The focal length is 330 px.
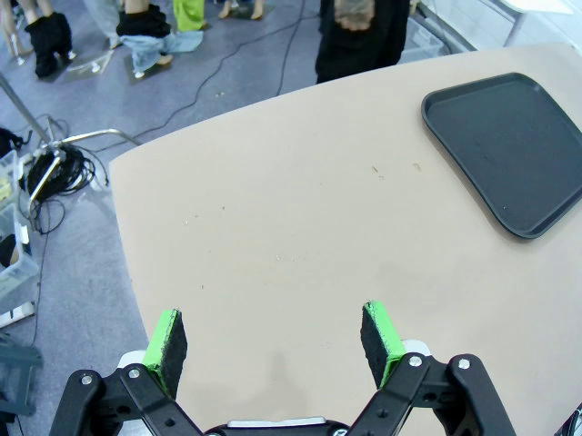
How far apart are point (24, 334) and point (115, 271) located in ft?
1.98

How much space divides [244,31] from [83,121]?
3.895 ft

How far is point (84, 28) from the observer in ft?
6.97

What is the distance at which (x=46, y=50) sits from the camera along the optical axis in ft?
5.41

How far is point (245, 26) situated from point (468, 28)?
5.029 feet

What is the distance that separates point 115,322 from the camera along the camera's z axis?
1151 millimetres

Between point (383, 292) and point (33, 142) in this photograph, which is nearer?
point (383, 292)

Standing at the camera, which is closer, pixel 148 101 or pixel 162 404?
pixel 162 404

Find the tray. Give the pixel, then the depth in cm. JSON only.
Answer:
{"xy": [514, 146], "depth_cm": 41.0}

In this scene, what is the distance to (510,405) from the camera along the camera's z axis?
0.874 feet

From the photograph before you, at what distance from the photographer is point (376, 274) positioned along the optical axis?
33.7 centimetres

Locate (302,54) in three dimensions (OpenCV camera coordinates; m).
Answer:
(0.071, -1.021, 1.818)

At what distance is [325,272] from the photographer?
339 mm

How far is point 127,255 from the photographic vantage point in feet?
1.13

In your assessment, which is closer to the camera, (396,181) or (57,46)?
(396,181)

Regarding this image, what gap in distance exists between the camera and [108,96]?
1.69 metres

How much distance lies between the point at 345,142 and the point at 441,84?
0.22 meters

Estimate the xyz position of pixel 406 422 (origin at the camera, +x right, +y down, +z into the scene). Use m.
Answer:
(0.115, 0.198, 0.269)
